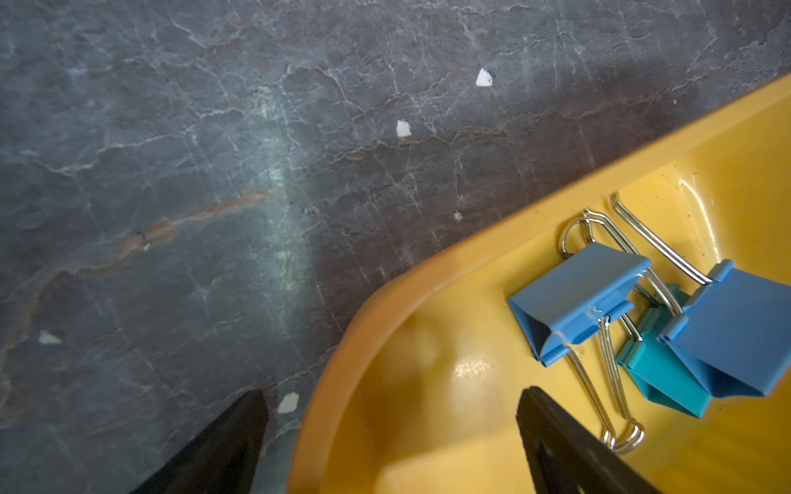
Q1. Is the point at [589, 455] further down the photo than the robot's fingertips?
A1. yes

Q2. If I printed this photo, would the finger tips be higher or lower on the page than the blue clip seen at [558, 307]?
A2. lower

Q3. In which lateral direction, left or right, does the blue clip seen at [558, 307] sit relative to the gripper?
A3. right

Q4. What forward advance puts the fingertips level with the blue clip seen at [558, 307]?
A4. roughly 27 mm

